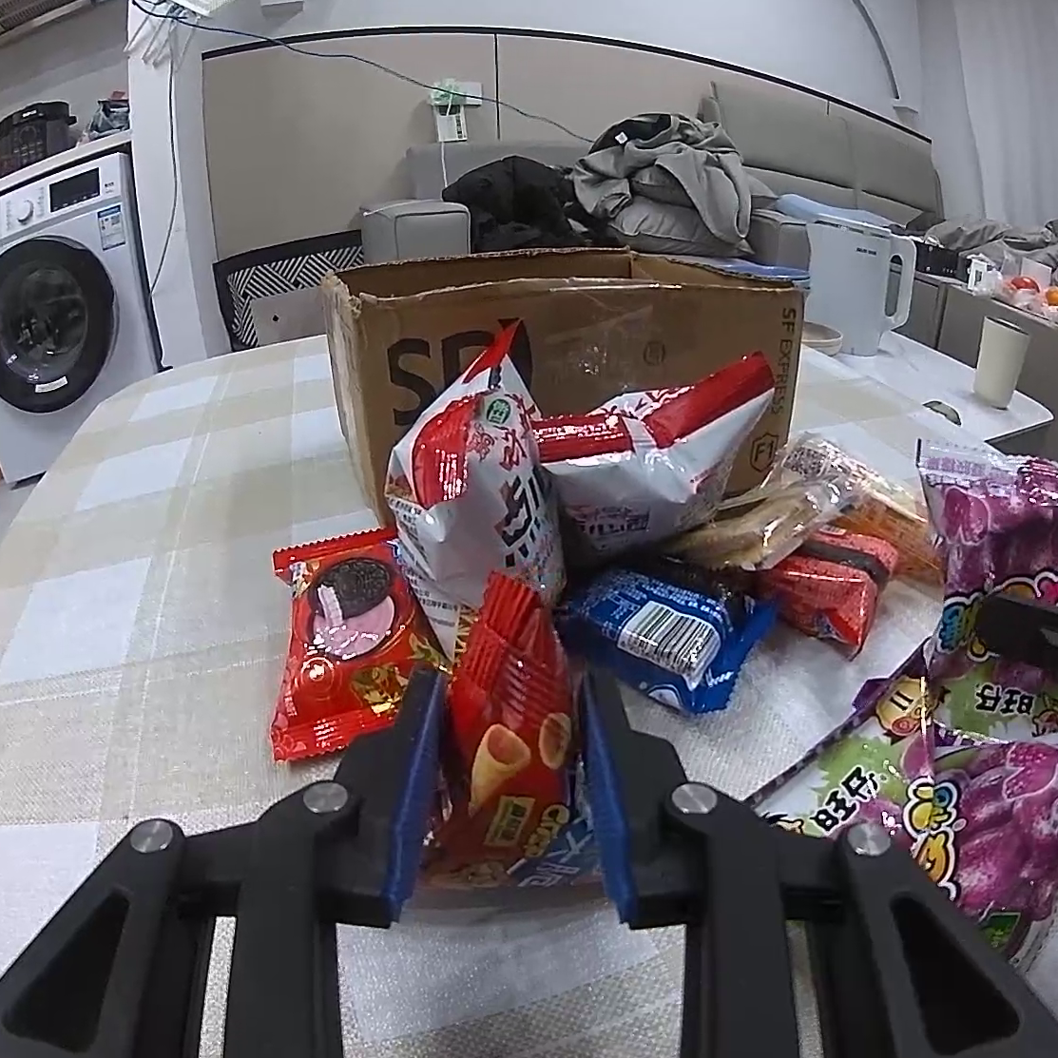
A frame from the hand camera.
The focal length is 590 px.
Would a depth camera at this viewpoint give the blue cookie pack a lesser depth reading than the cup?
Yes.
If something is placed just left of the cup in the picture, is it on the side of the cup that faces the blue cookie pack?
Yes.
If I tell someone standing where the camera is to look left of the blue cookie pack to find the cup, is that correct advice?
No.
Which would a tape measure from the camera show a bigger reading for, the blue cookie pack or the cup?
The cup.
